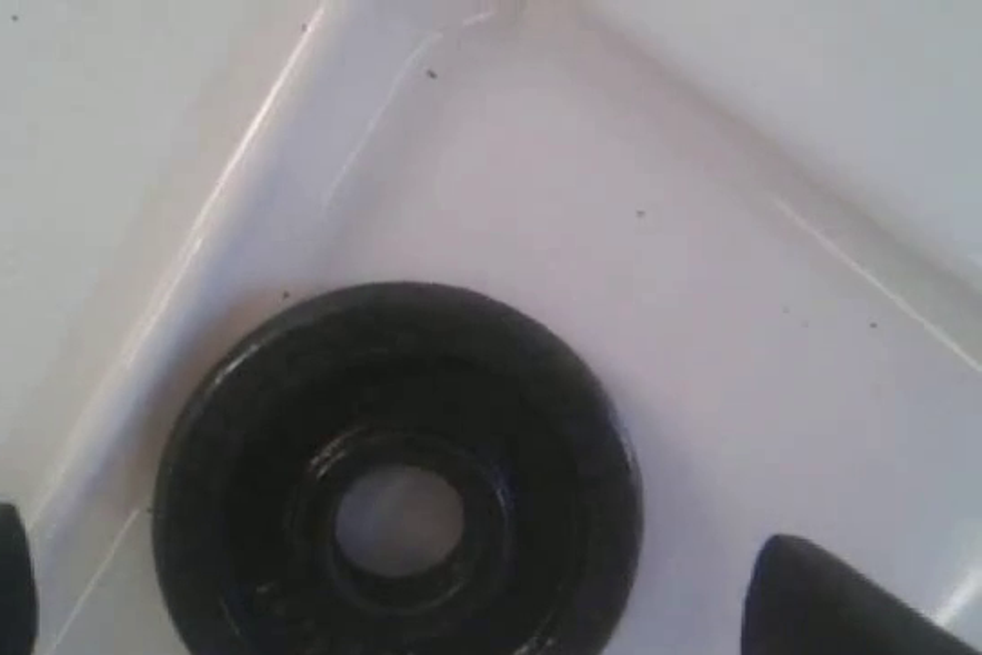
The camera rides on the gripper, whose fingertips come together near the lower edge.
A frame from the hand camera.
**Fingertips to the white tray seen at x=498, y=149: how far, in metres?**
The gap is 0.092 metres.

